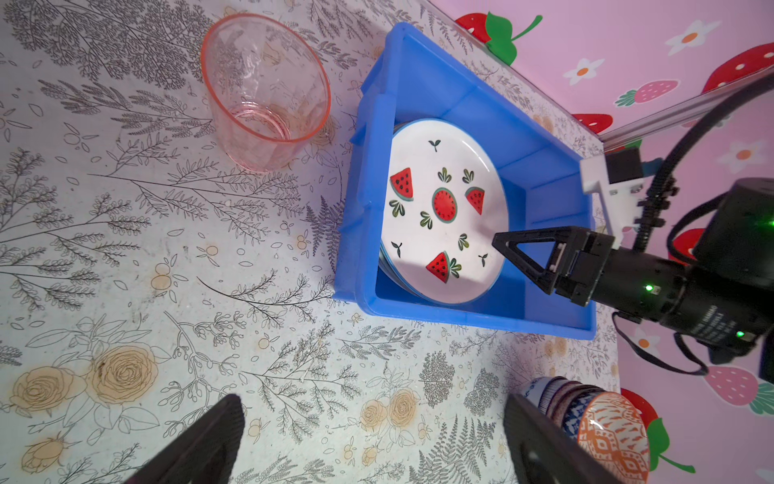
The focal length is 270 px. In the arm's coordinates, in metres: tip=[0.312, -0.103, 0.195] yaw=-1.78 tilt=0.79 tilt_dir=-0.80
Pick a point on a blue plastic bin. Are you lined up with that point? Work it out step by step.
Blue plastic bin: pixel (422, 80)
Spot straight below the gripper: (275, 344)
Gap right in the picture ≈ 0.122 m
Gap up in the picture ≈ 0.254 m
Picture right, in the arm's axes = (cos(yaw), sin(yaw)) = (cos(-1.78), sin(-1.78)) = (-0.208, -0.978)
Picture up, in the arm's axes = (-sin(yaw), cos(yaw)) = (0.978, -0.208)
Move = gap right × picture right + gap up × picture up = 0.122 × (-0.208, -0.978) + 0.254 × (0.978, -0.208) = (0.223, -0.172) m
Target = tip + move = (0.312, -0.103) + (0.223, -0.172) = (0.535, -0.275) m
Length of the move = √(0.223² + (-0.172)²) = 0.282 m
Lined up (within 0.02 m)? 0.282 ≥ 0.02, so no
